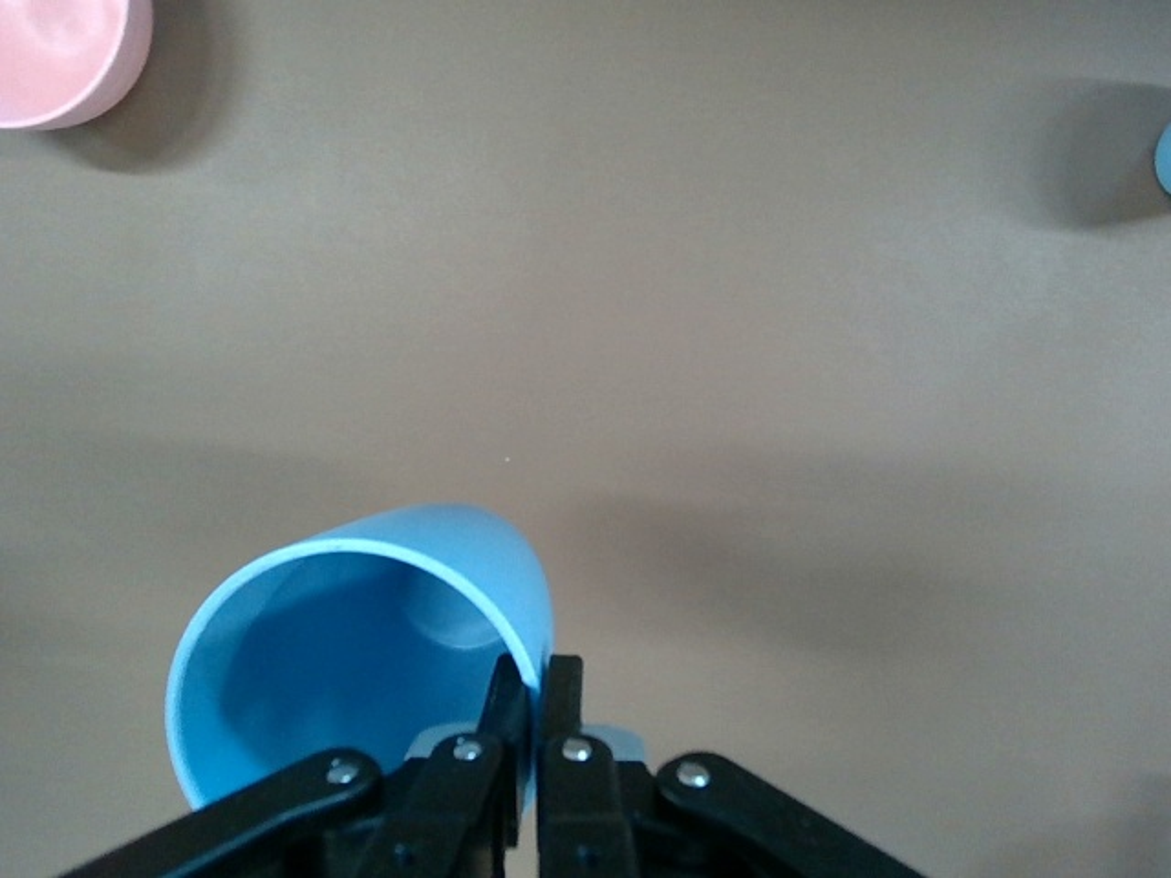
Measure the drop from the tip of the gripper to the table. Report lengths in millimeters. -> 266
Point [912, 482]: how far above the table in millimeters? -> 0
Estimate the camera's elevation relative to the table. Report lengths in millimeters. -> 415
